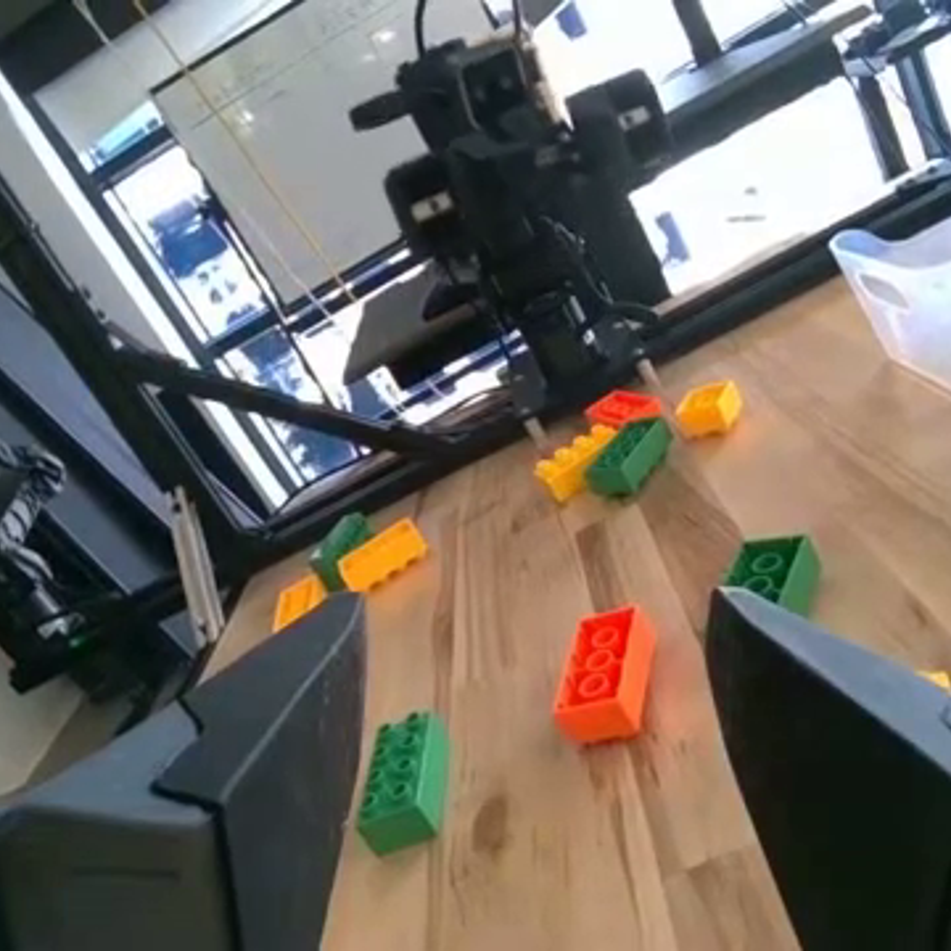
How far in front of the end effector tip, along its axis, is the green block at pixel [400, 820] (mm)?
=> 200
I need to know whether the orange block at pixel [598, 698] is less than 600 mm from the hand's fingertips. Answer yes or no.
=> yes
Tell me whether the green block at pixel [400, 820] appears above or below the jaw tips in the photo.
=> below
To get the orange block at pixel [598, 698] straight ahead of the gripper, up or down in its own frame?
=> down
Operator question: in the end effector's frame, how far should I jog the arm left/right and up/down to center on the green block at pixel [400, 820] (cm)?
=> left by 4.0 / down by 21.4
